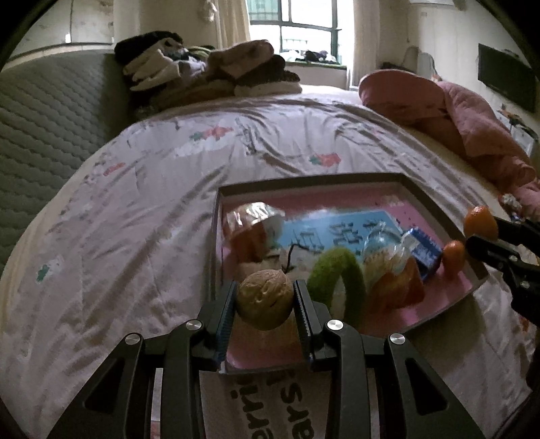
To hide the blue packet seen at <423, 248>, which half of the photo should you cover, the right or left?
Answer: Right.
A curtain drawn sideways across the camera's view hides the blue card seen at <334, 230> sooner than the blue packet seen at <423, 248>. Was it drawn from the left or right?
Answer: Left.
